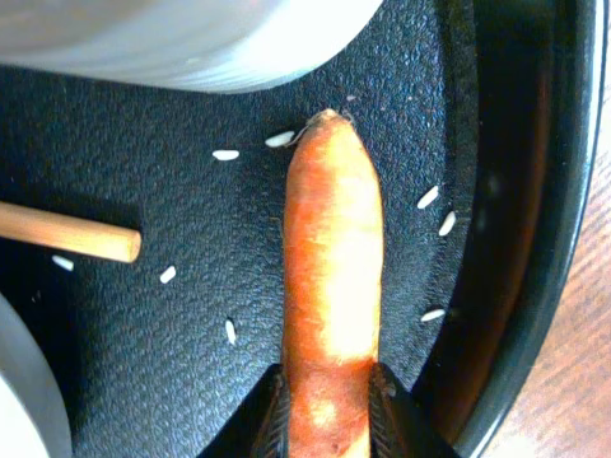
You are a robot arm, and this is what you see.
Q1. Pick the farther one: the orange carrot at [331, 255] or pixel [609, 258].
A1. Pixel [609, 258] is the farther one.

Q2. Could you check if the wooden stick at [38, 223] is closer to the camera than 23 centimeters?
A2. Yes.

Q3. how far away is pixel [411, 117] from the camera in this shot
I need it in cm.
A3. Pixel [411, 117] sits about 9.2 centimeters away.

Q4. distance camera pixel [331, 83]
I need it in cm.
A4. Maybe 9.1 centimeters.

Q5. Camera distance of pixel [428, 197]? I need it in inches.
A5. 3.9 inches.

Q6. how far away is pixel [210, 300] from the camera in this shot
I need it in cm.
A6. It's roughly 11.5 centimeters from the lens.

